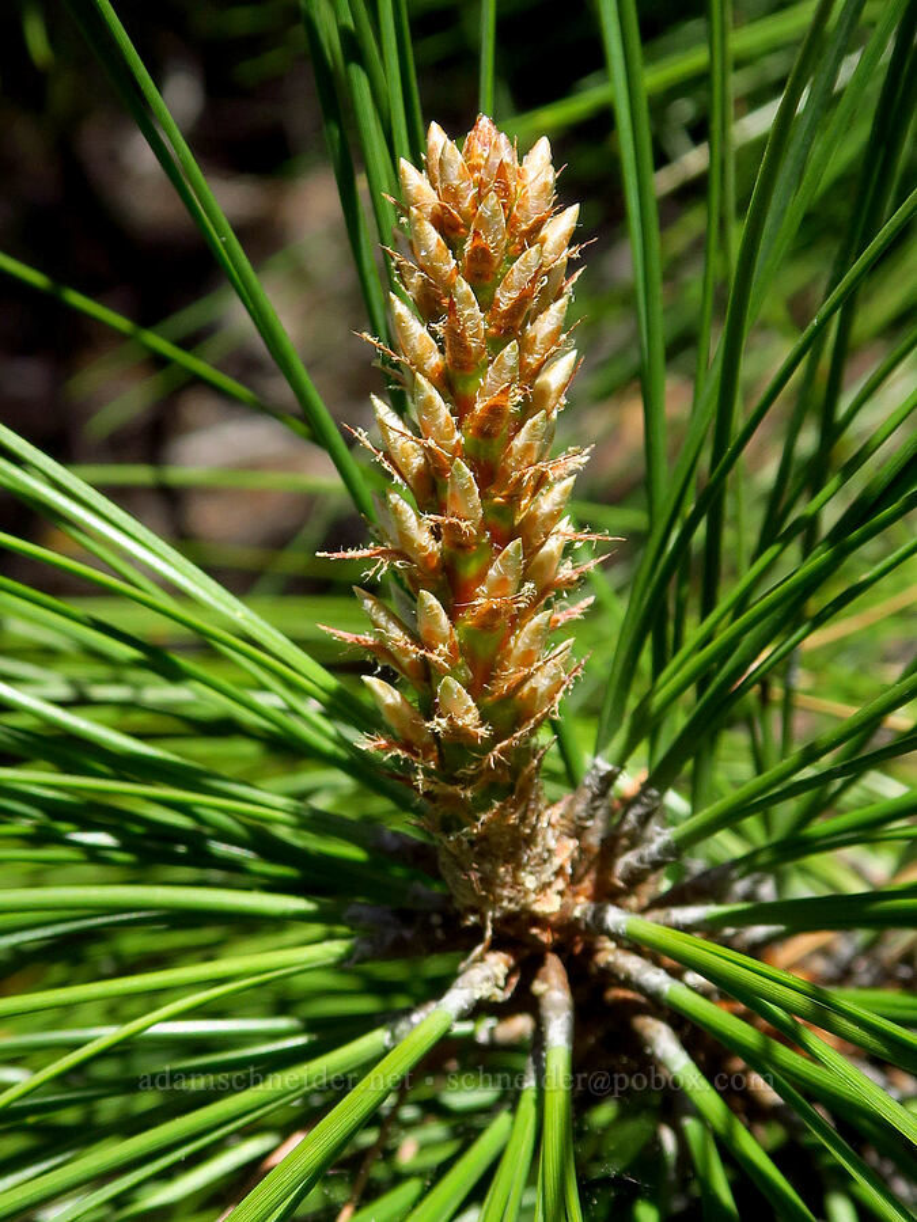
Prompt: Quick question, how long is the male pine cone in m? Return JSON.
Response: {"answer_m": 0.057}

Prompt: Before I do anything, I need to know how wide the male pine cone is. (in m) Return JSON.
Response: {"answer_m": 0.013}

